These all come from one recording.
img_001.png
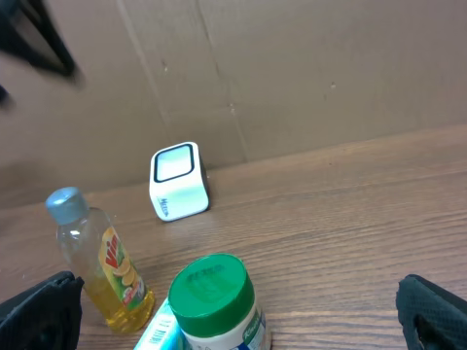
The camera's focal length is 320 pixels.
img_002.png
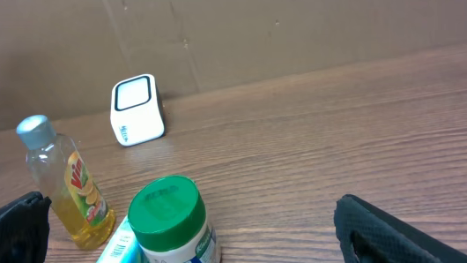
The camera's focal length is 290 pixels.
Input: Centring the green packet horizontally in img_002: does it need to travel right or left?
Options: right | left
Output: right
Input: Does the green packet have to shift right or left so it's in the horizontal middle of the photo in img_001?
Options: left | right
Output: right
